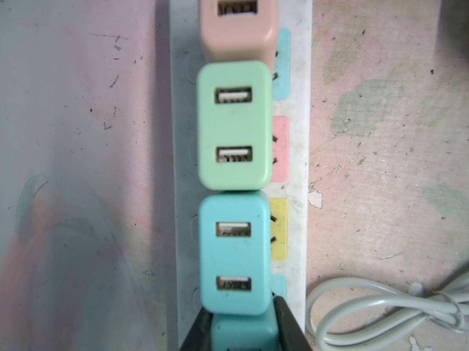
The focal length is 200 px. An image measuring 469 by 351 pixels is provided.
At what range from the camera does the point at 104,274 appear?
0.155m

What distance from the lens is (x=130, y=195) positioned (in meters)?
0.150

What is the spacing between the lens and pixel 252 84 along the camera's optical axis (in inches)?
2.69

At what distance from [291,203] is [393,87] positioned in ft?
0.332

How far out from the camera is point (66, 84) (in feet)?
0.504

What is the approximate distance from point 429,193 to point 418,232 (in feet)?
0.084

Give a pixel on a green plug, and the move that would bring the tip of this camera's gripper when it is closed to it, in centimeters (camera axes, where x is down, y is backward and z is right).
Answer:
(233, 125), offset (-7.2, 2.3, -0.5)

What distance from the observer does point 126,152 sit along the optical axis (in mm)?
149

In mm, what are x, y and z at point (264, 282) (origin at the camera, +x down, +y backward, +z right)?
(36, -68, 11)

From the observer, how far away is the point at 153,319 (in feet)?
0.494

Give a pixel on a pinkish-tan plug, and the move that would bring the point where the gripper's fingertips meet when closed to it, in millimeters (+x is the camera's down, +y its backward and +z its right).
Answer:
(238, 27), offset (-102, 24, -4)

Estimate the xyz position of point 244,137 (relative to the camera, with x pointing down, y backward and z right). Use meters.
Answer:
(-0.012, -0.068, 0.003)

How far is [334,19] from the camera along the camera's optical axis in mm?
130

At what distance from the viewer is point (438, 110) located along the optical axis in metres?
0.124

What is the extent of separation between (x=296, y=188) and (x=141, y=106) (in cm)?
12.0

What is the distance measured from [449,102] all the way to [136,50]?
0.210 m

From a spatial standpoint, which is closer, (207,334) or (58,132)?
(207,334)

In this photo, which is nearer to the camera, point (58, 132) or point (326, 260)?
point (326, 260)

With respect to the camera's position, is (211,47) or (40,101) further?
(40,101)

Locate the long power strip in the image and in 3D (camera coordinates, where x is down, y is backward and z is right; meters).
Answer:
(299, 152), at (-0.011, -0.107, 0.036)

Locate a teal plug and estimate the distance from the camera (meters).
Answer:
(234,254), 0.069 meters
